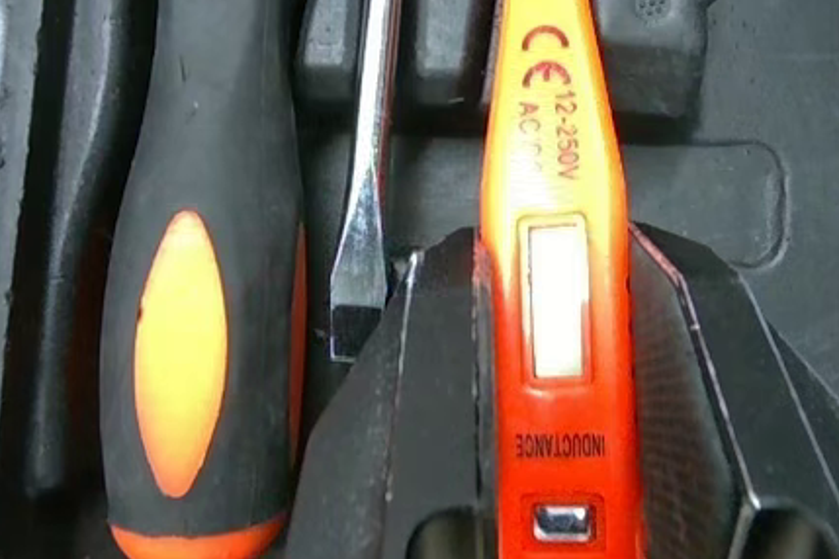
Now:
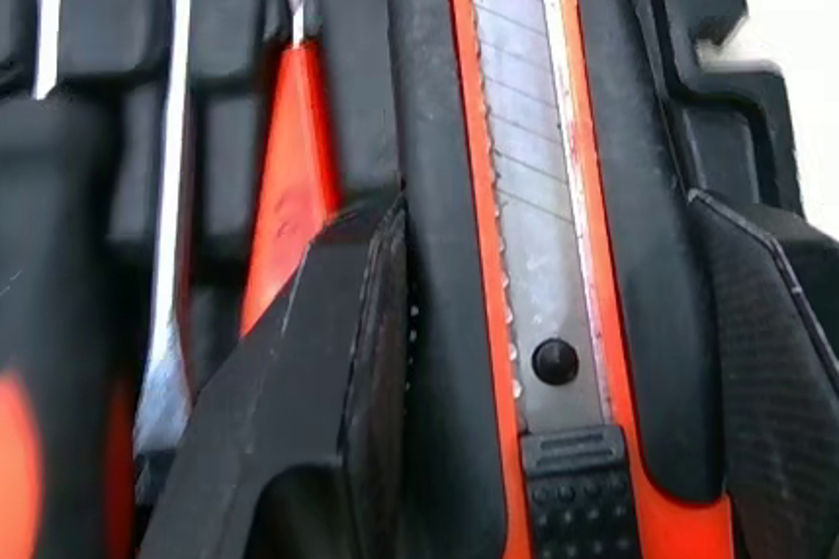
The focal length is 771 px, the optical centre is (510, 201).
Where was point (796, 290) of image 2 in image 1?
on the gripper
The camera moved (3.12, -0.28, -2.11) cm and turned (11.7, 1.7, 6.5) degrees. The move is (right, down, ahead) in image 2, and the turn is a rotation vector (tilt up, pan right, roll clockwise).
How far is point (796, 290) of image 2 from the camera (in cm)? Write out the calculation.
Match in image 1: it moves with the camera, so can't triangulate
Estimated depth ≈ 6.7 cm
